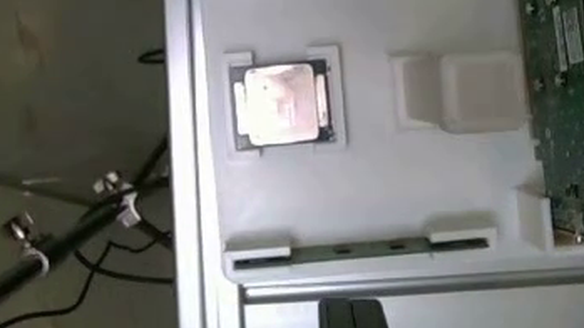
Side to side, the width of the square silver processor chip seen at (278, 101) is about 51 mm.
The camera sees the square silver processor chip seen at (278, 101) at a depth of 353 mm.
